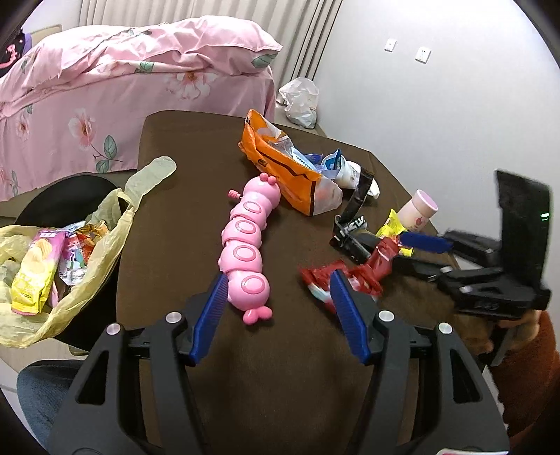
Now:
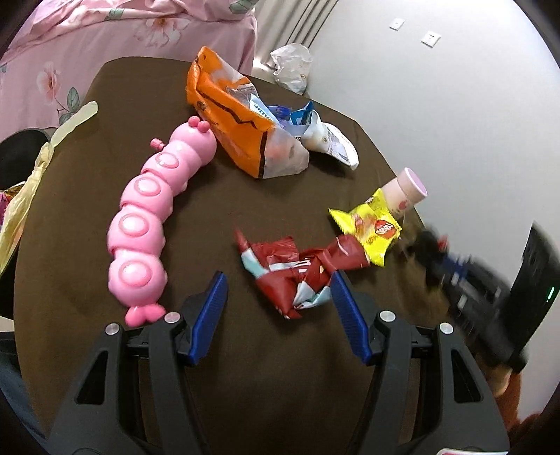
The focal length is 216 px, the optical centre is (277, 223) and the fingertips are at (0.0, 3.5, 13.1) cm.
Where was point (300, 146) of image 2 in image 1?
[337, 187]
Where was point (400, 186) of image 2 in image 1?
[414, 206]
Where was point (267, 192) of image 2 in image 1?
[318, 225]
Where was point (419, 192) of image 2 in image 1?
[430, 208]
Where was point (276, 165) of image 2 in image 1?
[322, 204]
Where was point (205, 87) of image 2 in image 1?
[262, 147]
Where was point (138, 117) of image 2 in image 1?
[204, 169]
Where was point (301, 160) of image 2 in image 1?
[339, 198]
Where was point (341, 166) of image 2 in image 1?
[366, 197]
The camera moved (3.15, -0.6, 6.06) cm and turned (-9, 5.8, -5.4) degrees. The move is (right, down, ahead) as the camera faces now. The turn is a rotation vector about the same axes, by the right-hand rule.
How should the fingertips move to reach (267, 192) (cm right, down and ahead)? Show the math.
Same point in image 1: (318, 225)
Lens distortion: small
Without the rotation = (318, 225) rotated by (9, -5.8, 5.4) degrees = (297, 194)
Parallax in x = 297 - 267 = 30 px
Pixels from centre = 297 - 277 = 20 px
Depth = (focal length * move right - pixels from centre * move ahead) / parallax = (216 * 3.15 - 20 * 6.06) / 30 = (680.4 - 121.2) / 30 = 559.2 / 30 = 18.6 cm
Right of the camera = (x - centre x) * depth / focal length = (267 - 277) * 18.6 / 216 = -0.9 cm
Down from the camera = (y - centre y) * depth / focal length = (192 - 223) * 18.6 / 216 = -2.7 cm
Offset = (right, down, depth) - fingertips = (-0.9, -2.7, 18.6) - (0.0, 3.5, 13.1) = (-0.9, -6.2, 5.5) cm
Is that point where the fingertips would close? no
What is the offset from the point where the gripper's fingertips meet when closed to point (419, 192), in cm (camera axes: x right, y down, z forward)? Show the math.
Same point in image 1: (430, 208)
Lens distortion: too large to triangulate
Depth by eye ~ 23.2 cm
Right of the camera ~ 18.2 cm
Down from the camera ~ -4.0 cm
Offset = (right, down, depth) - fingertips = (18.2, -4.0, 23.2) - (0.0, 3.5, 13.1) = (18.2, -7.5, 10.1) cm
Is that point where the fingertips would close? no
